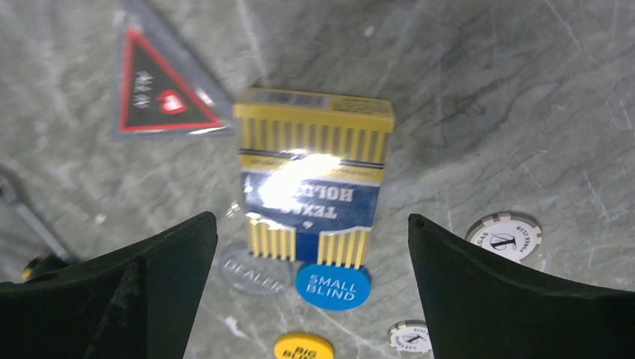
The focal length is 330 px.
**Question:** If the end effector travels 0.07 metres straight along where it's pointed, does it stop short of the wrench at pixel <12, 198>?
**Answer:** no

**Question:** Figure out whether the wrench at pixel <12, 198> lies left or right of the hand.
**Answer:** left

